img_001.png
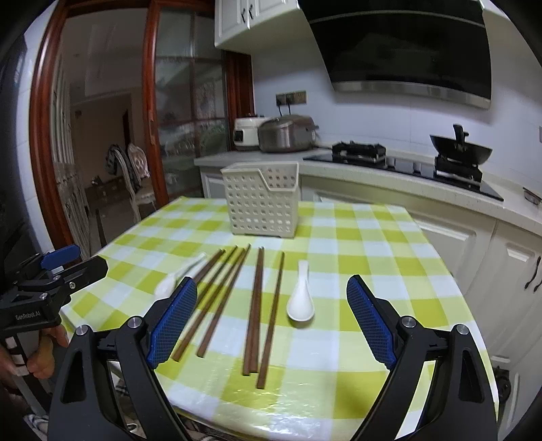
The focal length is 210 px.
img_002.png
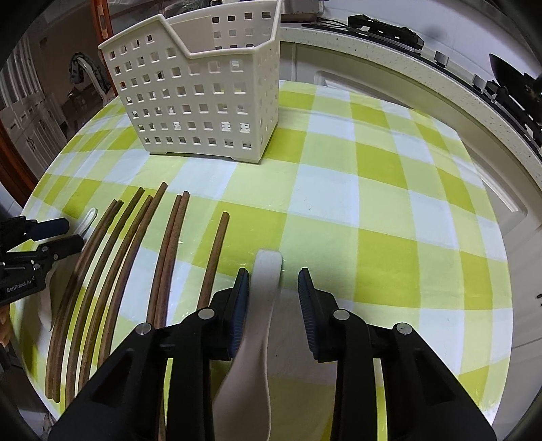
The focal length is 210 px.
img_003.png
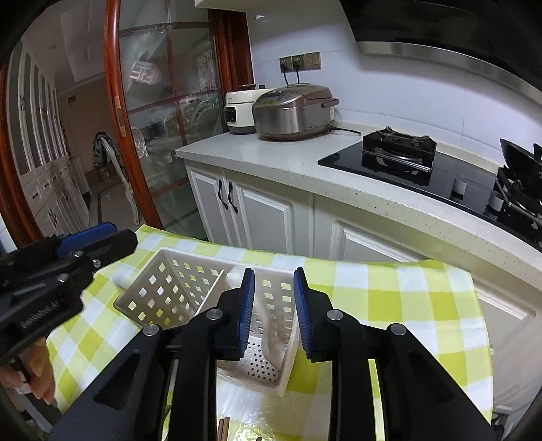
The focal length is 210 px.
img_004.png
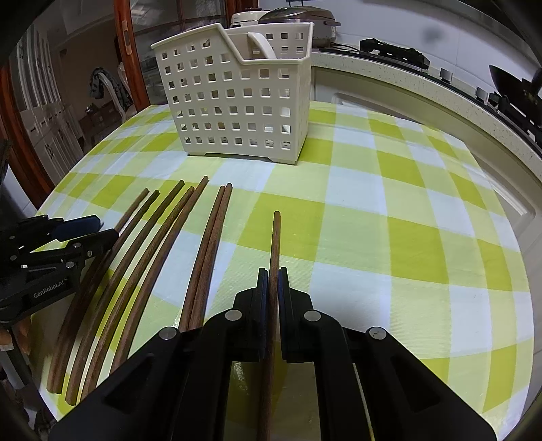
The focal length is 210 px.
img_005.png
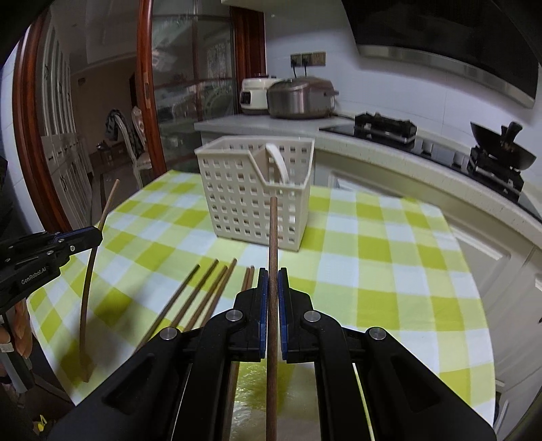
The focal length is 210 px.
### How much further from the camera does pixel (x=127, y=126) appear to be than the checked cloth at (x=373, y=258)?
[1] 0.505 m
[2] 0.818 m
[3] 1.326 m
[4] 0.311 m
3

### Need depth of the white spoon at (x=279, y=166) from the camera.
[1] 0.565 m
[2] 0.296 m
2

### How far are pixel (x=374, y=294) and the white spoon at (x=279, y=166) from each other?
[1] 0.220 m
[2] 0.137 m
1

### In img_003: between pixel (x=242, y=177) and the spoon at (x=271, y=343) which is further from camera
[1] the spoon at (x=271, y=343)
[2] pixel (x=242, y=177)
2

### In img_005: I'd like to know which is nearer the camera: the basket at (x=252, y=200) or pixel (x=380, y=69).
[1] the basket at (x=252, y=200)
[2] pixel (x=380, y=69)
1

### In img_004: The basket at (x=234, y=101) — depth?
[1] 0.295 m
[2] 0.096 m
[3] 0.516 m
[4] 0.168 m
4

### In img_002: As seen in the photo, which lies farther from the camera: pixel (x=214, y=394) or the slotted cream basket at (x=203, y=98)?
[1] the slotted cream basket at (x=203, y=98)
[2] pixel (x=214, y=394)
1

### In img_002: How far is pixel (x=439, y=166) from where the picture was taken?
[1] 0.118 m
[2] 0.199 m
2

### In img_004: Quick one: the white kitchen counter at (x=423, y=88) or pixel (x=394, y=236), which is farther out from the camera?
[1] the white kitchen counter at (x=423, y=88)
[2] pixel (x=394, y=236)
1

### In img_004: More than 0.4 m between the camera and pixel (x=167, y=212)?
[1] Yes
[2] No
2

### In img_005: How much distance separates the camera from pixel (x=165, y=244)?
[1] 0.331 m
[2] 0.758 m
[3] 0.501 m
1

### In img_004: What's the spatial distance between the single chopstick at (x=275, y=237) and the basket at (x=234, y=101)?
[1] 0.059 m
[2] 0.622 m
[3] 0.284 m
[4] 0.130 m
4

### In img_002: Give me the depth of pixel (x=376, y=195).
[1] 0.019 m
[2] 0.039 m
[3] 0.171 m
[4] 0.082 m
3

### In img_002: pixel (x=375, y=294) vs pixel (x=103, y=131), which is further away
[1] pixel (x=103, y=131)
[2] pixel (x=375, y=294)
1

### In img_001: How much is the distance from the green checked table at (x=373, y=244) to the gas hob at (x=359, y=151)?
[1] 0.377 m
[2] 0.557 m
2

